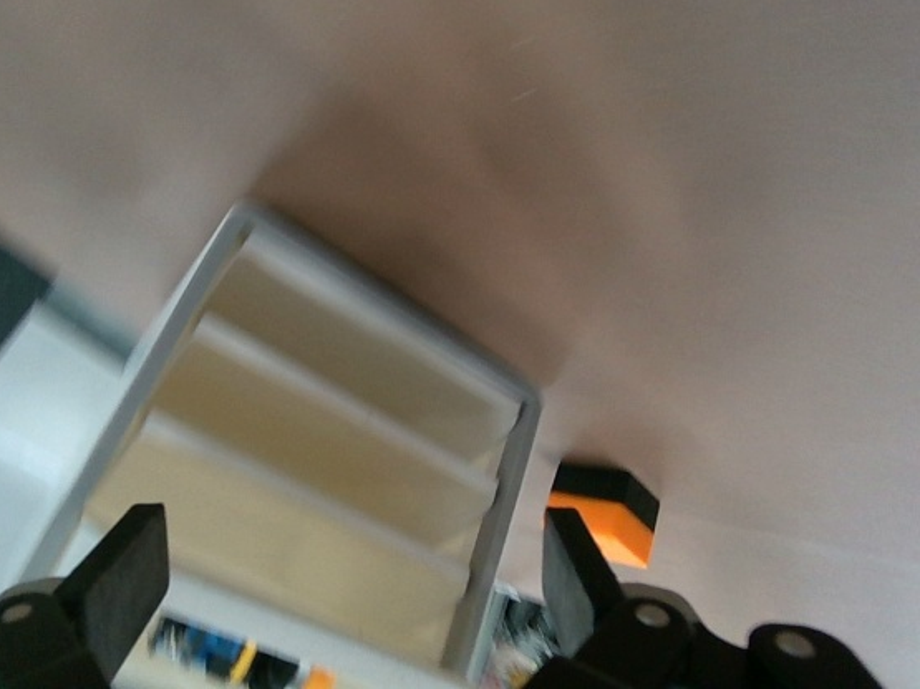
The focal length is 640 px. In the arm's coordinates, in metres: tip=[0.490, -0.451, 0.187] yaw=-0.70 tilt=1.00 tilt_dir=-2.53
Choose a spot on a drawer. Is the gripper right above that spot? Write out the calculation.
Drawer: pixel (367, 643)
Spot straight below the gripper: (543, 64)
Offset right in the picture: about -0.007 m
Offset up in the picture: about -0.297 m
Picture right, in the arm's axes = (cos(yaw), sin(yaw)) = (cos(-0.70), sin(-0.70)) = (0.765, -0.644)
Picture up, in the arm's axes = (-sin(yaw), cos(yaw)) = (0.644, 0.765)
Move = offset right * picture right + offset up * picture up = -0.007 * (0.765, -0.644) + (-0.297) * (0.644, 0.765) = (-0.197, -0.223) m
New position = tip + move = (0.490, -0.451) + (-0.197, -0.223) = (0.293, -0.674) m
Length of the move = sqrt((-0.197)^2 + (-0.223)^2) = 0.298 m
Lined up (within 0.02 m)? 0.298 >= 0.02, so no
